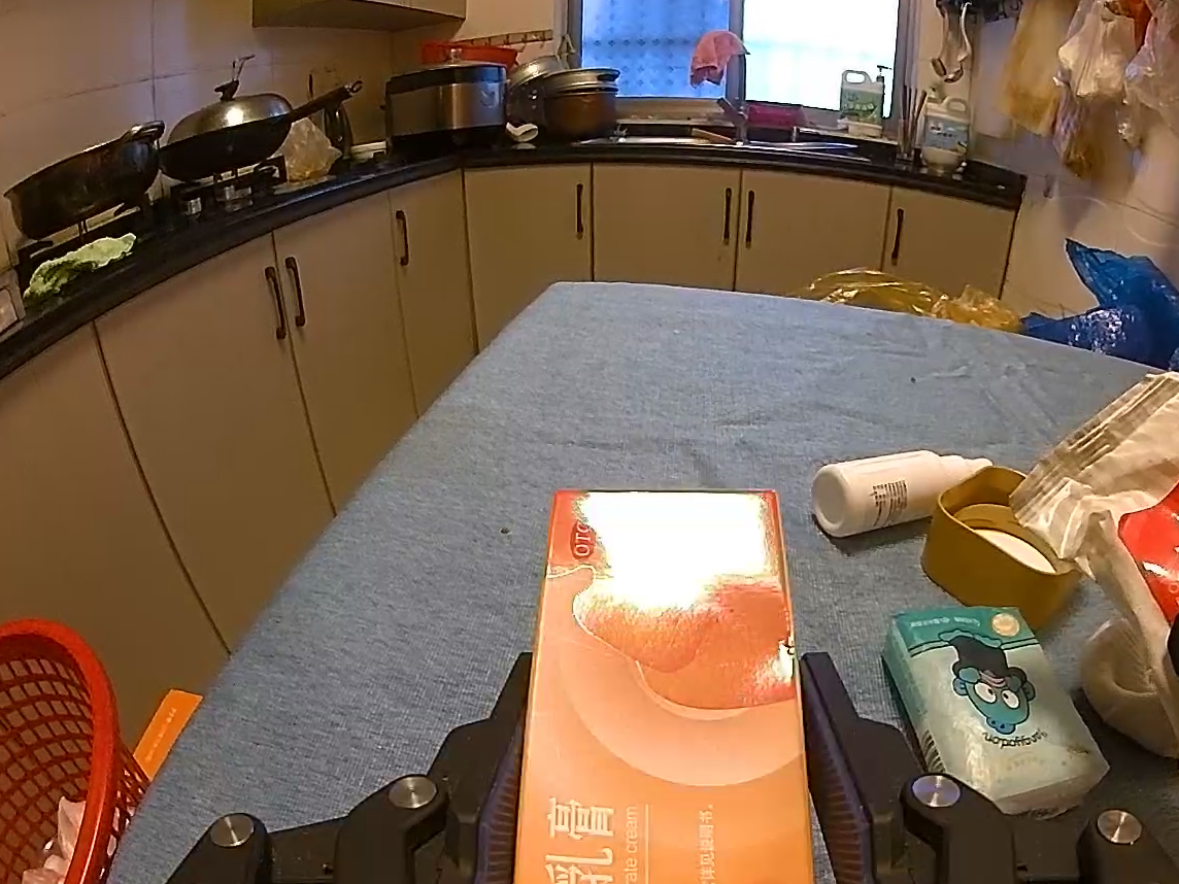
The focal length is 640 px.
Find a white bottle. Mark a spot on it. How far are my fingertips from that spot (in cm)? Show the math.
Where the fingertips would meet: pixel (673, 669), depth ≈ 13.1 cm
White bottle: pixel (876, 491), depth ≈ 24.9 cm
Ahead = object depth − fingertip depth = 24.9 − 13.1 = 11.8 cm
Right of the fingertips ≈ 8.2 cm
Down from the fingertips ≈ -4.0 cm
Distance = √(ahead² + right² + down²) = √(11.8² + 8.2² + (-4.0)²) = 14.9 cm
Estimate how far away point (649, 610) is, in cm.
11.2
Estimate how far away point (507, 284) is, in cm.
160.7
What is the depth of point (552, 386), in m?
0.36
